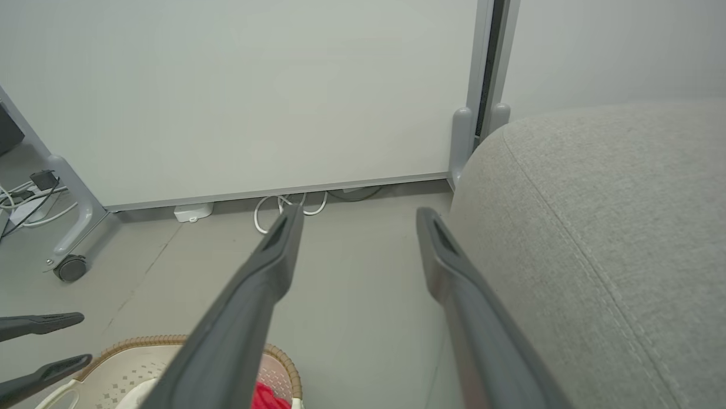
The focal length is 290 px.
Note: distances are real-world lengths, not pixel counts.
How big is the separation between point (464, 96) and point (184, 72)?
1.826 ft

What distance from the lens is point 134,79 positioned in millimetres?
546

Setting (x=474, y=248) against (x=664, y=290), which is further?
(x=474, y=248)

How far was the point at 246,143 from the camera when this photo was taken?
2.106ft

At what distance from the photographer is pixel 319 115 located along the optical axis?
604 millimetres

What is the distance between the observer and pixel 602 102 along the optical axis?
1.942 ft

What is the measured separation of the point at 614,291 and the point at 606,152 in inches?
5.30

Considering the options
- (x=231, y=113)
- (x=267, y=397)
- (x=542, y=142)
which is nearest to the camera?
(x=542, y=142)

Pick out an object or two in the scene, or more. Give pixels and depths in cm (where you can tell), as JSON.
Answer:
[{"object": "pale partition panel", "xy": [252, 96], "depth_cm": 57.4}, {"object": "looped white cable", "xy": [256, 215]}]

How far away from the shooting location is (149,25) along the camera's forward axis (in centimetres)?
48.7

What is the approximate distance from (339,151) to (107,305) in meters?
0.605

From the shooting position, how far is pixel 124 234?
0.774 meters

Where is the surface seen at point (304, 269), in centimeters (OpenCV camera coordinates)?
(-12.7, 13.9, 62.0)

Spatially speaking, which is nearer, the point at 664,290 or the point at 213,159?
the point at 664,290

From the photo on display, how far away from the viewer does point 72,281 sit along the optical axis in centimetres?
65.8

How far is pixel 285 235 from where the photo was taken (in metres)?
0.089

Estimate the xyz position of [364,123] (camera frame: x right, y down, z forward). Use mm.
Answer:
(2, -174, 619)

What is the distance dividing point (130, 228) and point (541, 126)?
0.989 meters
